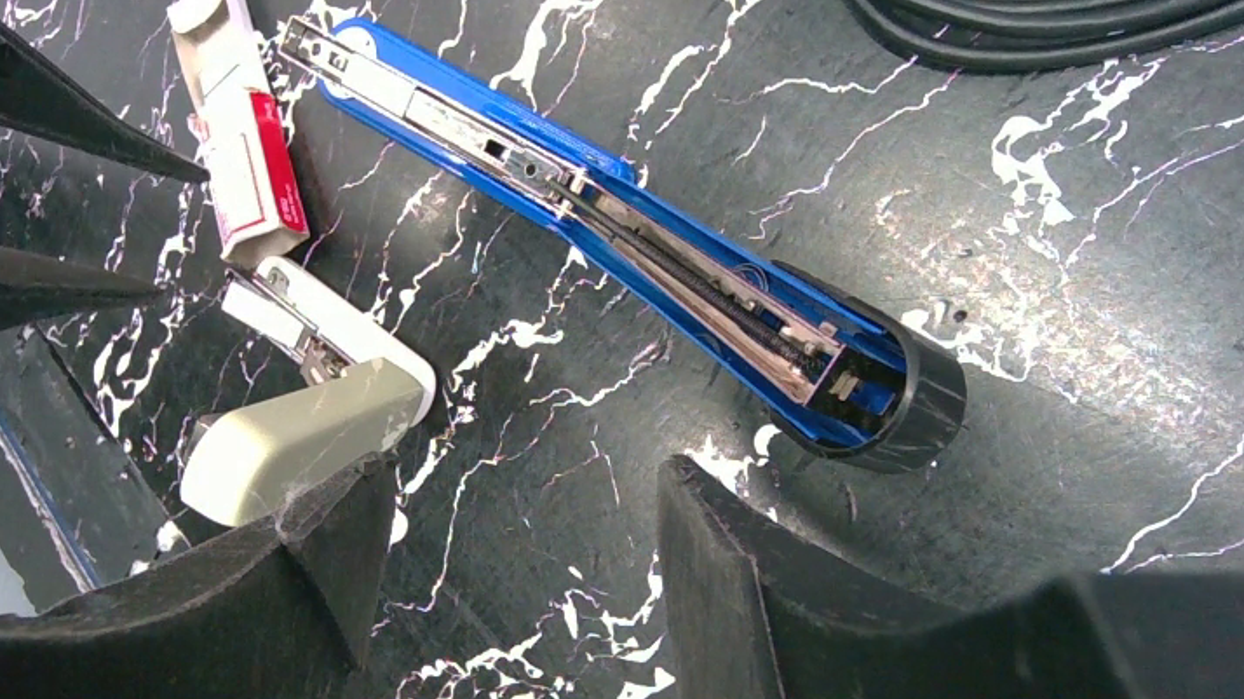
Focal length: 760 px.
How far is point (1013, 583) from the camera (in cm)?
20.4
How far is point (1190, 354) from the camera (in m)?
0.185
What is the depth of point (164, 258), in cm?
37.3
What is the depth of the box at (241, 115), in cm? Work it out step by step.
Physical size ~ 3.3 cm
Edge pixels: (199, 125), (276, 107)
Size in the image = sqrt((276 - 199)**2 + (125 - 107)**2) = 79 px
Distance = focal length * physical size / size in the image = 760 * 3.3 / 79 = 31.7 cm
